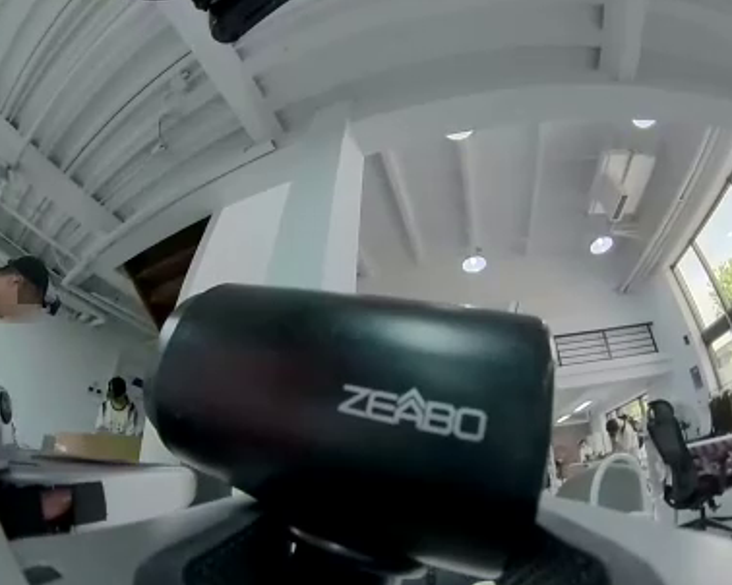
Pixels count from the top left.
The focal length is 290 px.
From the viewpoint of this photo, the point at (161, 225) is 1.894 meters away.
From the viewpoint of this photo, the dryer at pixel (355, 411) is 0.071 meters away.
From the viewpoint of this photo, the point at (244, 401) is 0.079 meters away.
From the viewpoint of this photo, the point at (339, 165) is 1.127 meters away.
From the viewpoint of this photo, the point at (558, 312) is 5.220 meters away.
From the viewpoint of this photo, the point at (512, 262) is 5.947 meters away.
